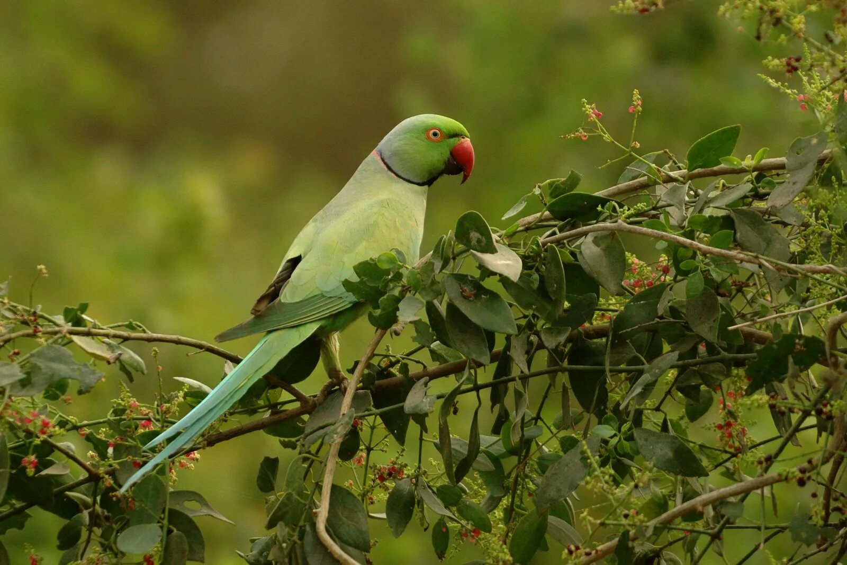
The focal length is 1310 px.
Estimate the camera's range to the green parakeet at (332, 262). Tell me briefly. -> The green parakeet at (332, 262) is at a depth of 37.5 inches.
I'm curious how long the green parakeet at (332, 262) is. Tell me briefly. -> Lengthwise, the green parakeet at (332, 262) comes in at around 14.6 inches.
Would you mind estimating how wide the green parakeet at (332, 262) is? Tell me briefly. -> A gripper closing on the green parakeet at (332, 262) needs an opening of about 2.9 inches.
